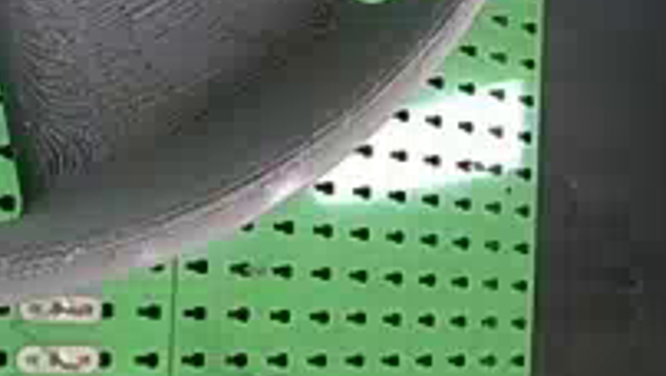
Q: From this vantage point, how far off is the dark panel @ <654, 268>?
A: 116.2 cm
Q: From this vantage point, how far off is the spot at pixel <605, 344>?
A: 109.3 cm
Q: From this vantage point, how far off is the spot at pixel <628, 133>?
A: 115.8 cm
Q: From this vantage point, how far off is the spot at pixel <179, 285>?
A: 72.7 cm
Q: From this vantage point, how far off is the spot at pixel <44, 357>?
A: 65.1 cm
Q: From this vantage point, how far off is the spot at pixel <548, 54>?
A: 108.3 cm
Q: Distance of the dark panel @ <654, 268> relative to the spot at pixel <179, 285>?
A: 79.8 cm
Q: How far away does the spot at pixel <397, 252> sit from the point where this was shot?
A: 86.0 cm
